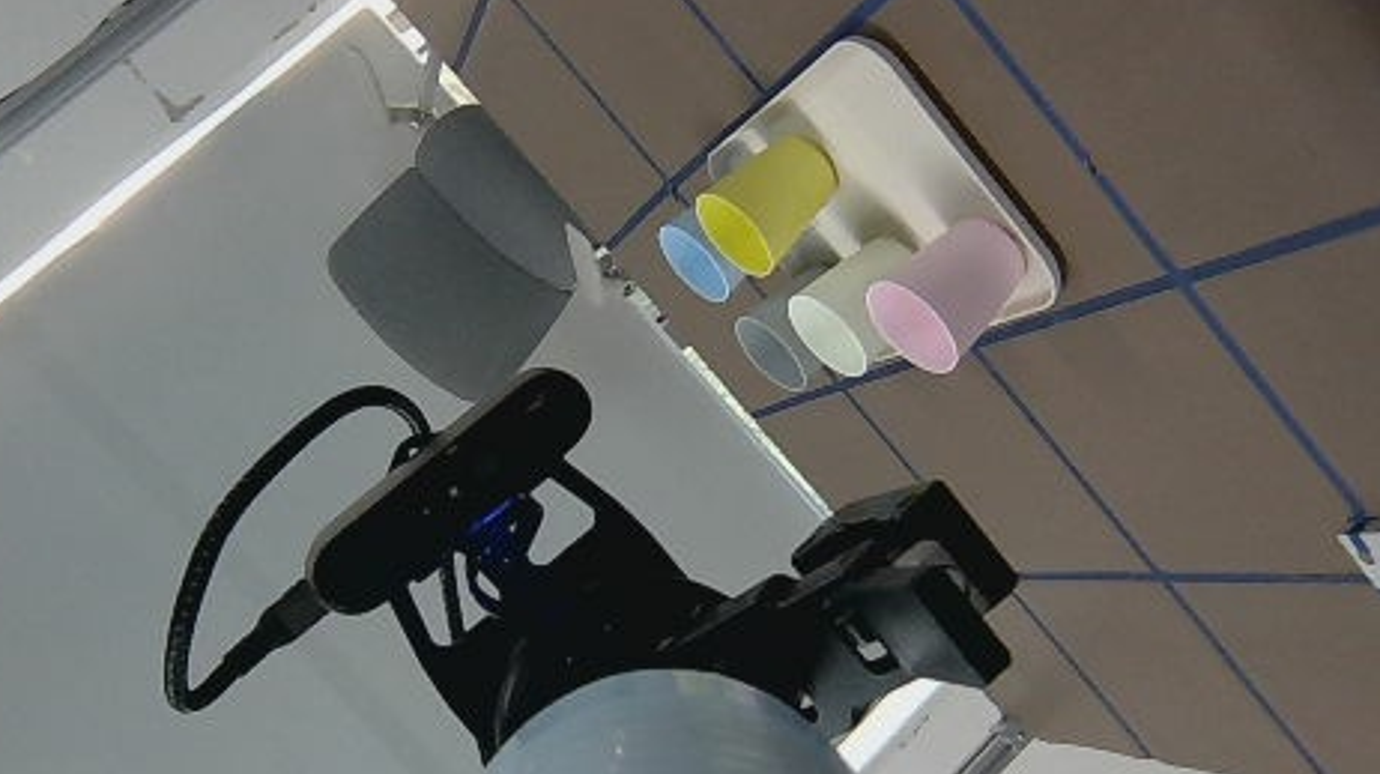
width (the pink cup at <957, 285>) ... 6.6 cm
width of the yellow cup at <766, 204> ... 6.6 cm
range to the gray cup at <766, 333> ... 115.8 cm
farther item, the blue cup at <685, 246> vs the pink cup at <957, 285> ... The blue cup
